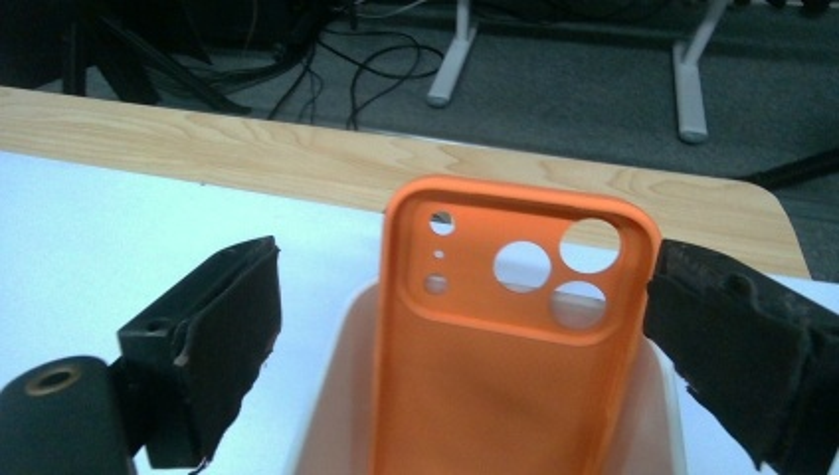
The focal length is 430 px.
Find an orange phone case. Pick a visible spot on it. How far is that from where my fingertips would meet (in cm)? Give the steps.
Where the fingertips would meet: at (452, 261), depth: about 11.2 cm
Orange phone case: at (499, 388), depth: about 13.9 cm
Ahead = object depth - fingertip depth = 13.9 - 11.2 = 2.7 cm
Right of the fingertips: about 1.7 cm
Down from the fingertips: about 4.3 cm
Total distance = sqrt(ahead^2 + right^2 + down^2) = sqrt(2.7^2 + 1.7^2 + 4.3^2) = 5.4 cm
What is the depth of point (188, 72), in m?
1.31
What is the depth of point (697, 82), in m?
1.31
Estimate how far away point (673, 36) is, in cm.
152.2
